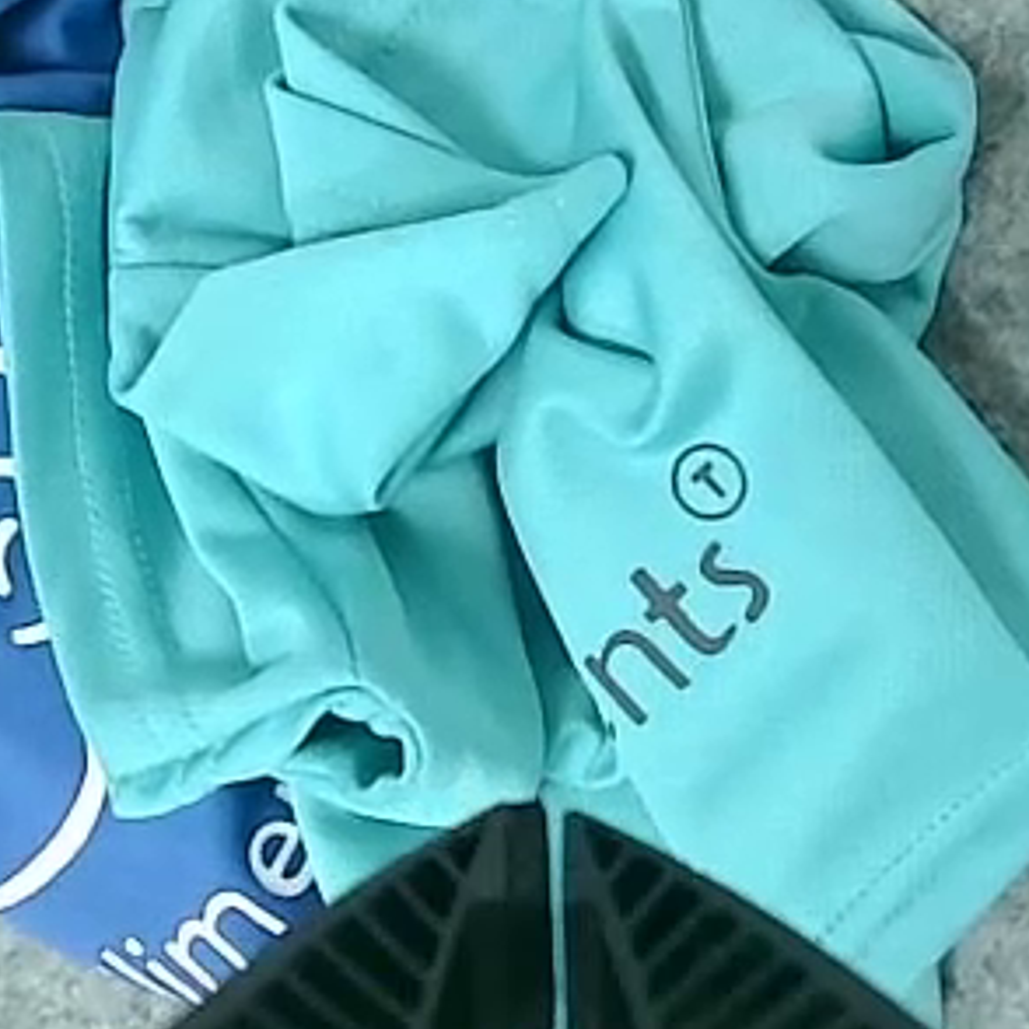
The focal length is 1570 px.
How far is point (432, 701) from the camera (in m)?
0.220
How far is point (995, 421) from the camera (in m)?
0.259
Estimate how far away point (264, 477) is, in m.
0.232
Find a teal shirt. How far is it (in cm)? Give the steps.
Position in the image: (495, 442)
Edge pixels: (29, 533), (946, 262)
Size in the image = sqrt((946 - 29)^2 + (533 - 262)^2) = 956 px
True size ≈ 14.8 cm
Distance from the camera = focal length * true size / size in the image = 1570 * 14.8 / 956 = 24.3 cm
